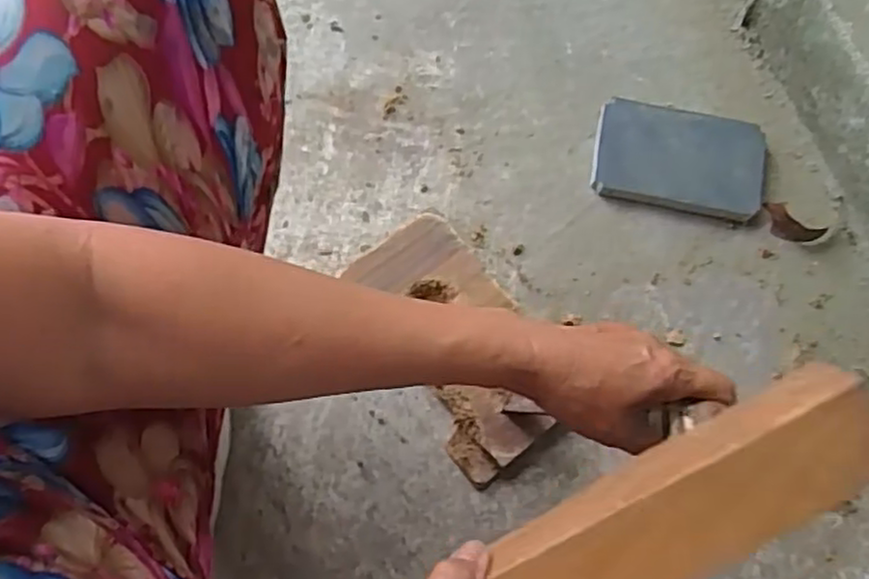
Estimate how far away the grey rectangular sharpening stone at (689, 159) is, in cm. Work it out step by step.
Edge pixels: (595, 144), (765, 176)
Real span ≈ 16.6 cm
Apparent span = √((765 - 595)² + (176 - 144)²) = 173 px
Focal length ≈ 720 px
Depth = focal length · real span / apparent span = 720 · 16.6 / 173 = 69.1 cm
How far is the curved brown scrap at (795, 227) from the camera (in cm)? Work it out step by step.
Edge pixels: (762, 204), (822, 236)
Real span ≈ 6.5 cm
Apparent span = √((822 - 762)² + (236 - 204)²) = 68 px
Depth = focal length · real span / apparent span = 720 · 6.5 / 68 = 68.8 cm
